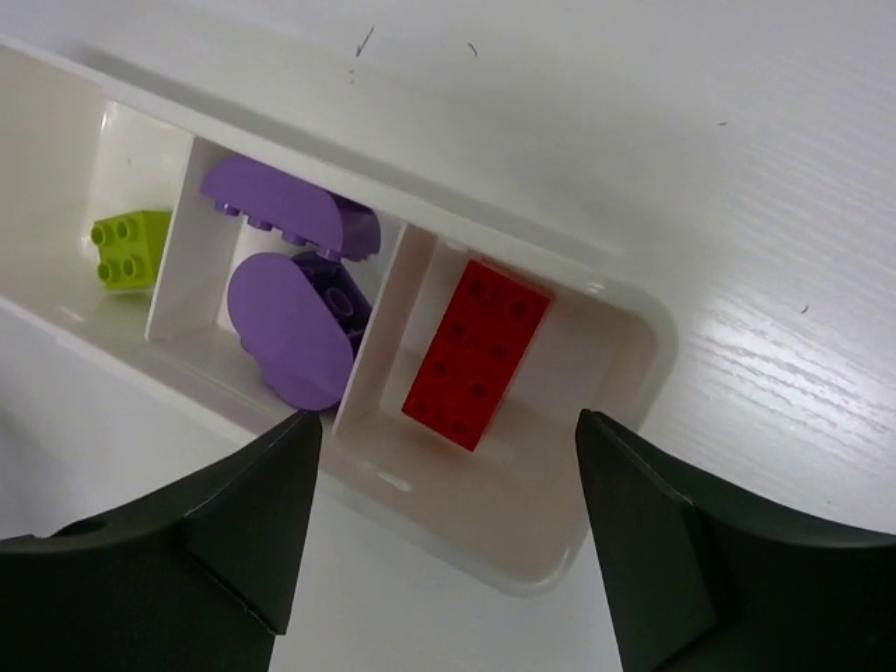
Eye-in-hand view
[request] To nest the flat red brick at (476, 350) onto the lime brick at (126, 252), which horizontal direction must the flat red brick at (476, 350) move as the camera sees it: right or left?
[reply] Left
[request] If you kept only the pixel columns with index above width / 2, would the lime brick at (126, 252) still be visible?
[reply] No
